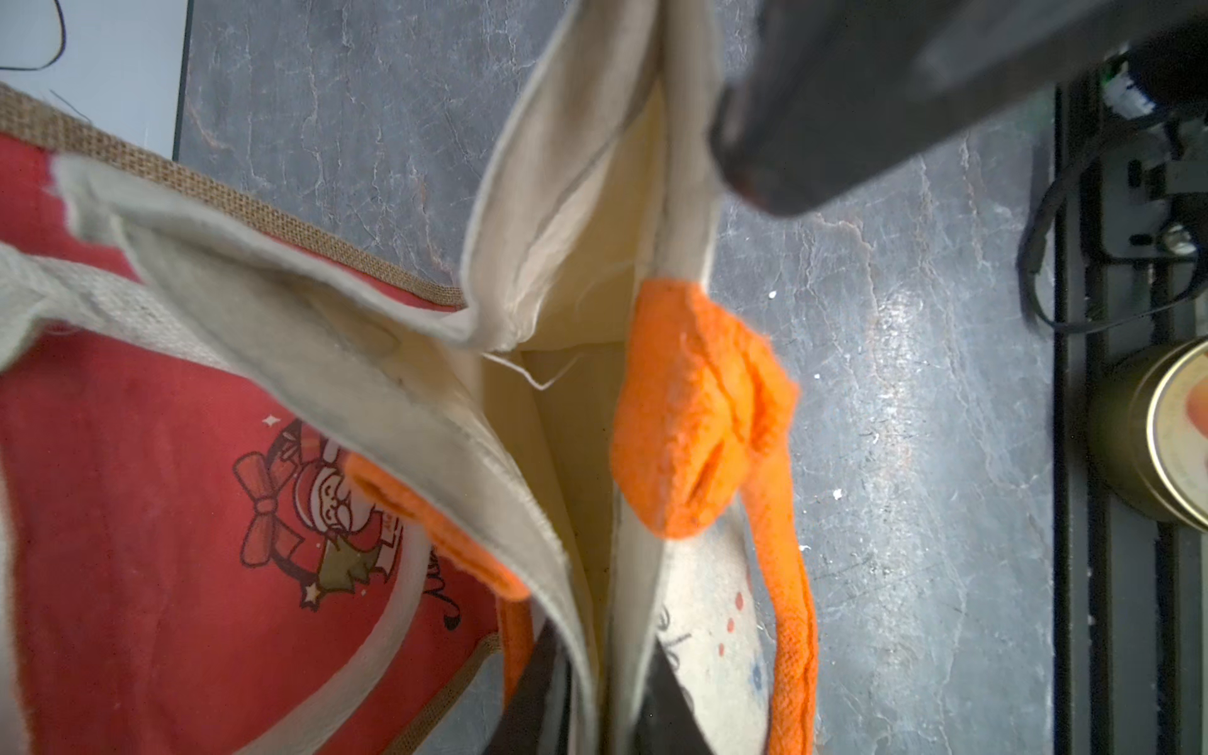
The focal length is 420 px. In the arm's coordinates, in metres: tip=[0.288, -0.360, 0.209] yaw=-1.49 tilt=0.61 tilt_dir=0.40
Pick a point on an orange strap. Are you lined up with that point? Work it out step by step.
Orange strap: pixel (706, 402)
Spot straight below the gripper: (600, 620)
Gap right in the image: about 0.024 m
Gap up in the image: about 0.044 m
Image right, in the arm's axes = (cos(yaw), sin(yaw)) = (cos(-1.49), sin(-1.49)) = (0.081, -0.997)
Image up, in the arm's axes = (-sin(yaw), cos(yaw)) = (0.997, 0.081)
Move = gap right * image right + gap up * image up = 0.024 * (0.081, -0.997) + 0.044 * (0.997, 0.081) = (0.046, -0.020) m
Goal = tip + move = (0.288, -0.360) + (0.046, -0.020) = (0.334, -0.380) m
Distance to move = sqrt(0.046^2 + (-0.020)^2) = 0.050 m
Lined up (within 0.02 m)? 0.050 >= 0.02, so no
